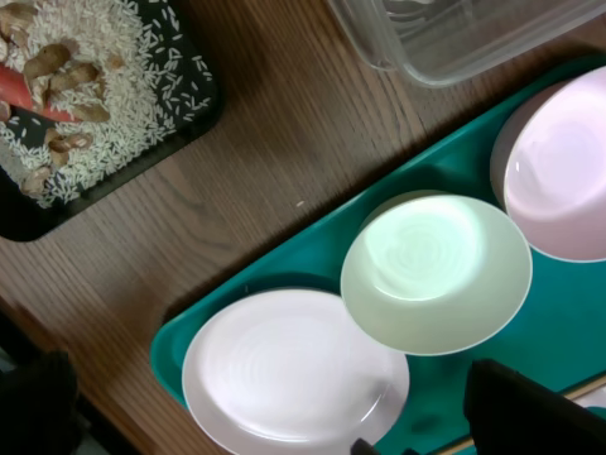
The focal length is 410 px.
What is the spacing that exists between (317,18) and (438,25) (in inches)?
3.00

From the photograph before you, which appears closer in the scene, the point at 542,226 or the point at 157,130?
the point at 157,130

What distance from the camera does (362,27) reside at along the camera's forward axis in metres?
0.261

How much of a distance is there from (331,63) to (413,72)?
0.175ft

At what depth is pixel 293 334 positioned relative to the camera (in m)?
0.340

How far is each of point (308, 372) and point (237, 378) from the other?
62 millimetres

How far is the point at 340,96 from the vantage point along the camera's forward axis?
0.910 ft

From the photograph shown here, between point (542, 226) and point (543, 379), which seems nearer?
point (542, 226)

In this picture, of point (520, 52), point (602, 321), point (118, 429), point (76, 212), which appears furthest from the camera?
point (118, 429)

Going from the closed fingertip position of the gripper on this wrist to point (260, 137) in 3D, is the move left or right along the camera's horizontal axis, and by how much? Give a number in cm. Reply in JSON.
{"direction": "left", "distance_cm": 2.2}

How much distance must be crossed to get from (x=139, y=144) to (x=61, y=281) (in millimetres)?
137

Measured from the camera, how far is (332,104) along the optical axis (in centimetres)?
27.9

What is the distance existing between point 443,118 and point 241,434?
1.030 feet

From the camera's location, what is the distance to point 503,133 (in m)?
0.274

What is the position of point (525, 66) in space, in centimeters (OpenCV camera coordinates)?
(14.4, -10.5, 27.6)

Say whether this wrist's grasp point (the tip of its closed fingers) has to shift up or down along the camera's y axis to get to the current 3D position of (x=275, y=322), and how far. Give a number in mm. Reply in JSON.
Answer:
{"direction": "down", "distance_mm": 44}

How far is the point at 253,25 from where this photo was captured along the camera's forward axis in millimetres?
259

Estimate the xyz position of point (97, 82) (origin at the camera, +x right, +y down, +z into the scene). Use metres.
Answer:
(-0.133, -0.094, 0.255)

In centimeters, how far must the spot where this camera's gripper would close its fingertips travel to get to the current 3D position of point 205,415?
29.6

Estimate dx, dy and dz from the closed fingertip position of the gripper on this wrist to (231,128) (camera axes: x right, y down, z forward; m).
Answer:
(-0.042, -0.103, 0.187)

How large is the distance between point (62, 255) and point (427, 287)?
28.7cm

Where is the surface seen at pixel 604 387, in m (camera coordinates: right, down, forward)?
(0.254, 0.135, 0.364)

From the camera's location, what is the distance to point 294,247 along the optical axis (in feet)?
1.011

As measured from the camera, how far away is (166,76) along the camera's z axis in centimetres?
26.2

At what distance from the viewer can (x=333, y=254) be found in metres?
0.316

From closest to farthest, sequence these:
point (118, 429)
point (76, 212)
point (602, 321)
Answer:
point (76, 212)
point (602, 321)
point (118, 429)
